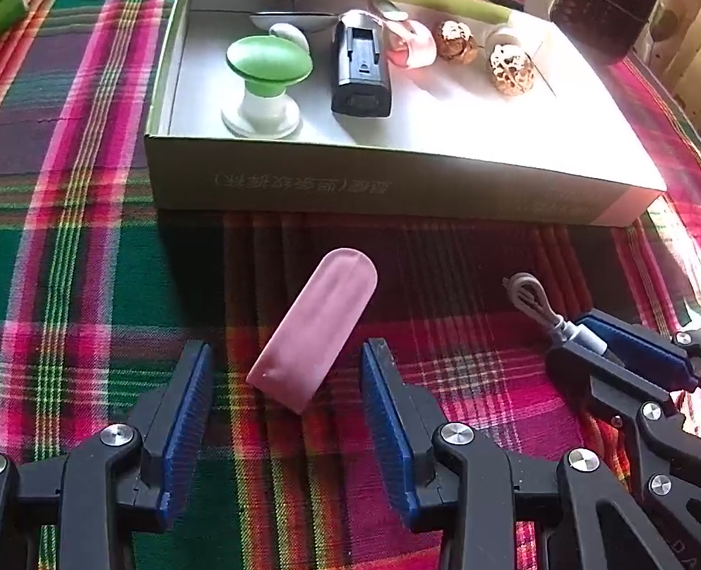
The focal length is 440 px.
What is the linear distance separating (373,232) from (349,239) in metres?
0.010

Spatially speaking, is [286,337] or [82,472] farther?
[286,337]

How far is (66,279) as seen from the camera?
121 mm

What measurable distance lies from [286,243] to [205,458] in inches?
3.03

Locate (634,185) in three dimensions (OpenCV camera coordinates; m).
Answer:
(0.137, -0.042, 0.171)

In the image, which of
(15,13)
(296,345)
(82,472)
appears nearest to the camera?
(82,472)

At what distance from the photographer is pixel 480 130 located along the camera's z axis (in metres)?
0.208

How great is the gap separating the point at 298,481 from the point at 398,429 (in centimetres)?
4.8

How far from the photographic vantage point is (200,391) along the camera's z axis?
0.330 feet

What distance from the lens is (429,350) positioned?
0.484 feet

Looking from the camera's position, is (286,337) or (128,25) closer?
(286,337)

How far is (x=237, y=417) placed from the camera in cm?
12.1

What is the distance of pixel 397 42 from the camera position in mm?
205

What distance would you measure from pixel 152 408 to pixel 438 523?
0.207 ft

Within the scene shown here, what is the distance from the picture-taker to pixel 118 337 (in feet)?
0.393

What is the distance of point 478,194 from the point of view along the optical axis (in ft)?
0.527

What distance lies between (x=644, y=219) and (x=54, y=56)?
351mm

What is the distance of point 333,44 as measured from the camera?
0.633 feet

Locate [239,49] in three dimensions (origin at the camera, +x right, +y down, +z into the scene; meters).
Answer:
(-0.040, -0.089, 0.144)

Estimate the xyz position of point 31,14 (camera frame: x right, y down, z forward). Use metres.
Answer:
(-0.188, -0.161, 0.170)

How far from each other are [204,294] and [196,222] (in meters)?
0.027

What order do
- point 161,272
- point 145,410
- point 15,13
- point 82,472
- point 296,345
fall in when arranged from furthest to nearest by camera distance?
point 15,13 → point 161,272 → point 296,345 → point 145,410 → point 82,472

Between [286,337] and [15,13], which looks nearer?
[286,337]
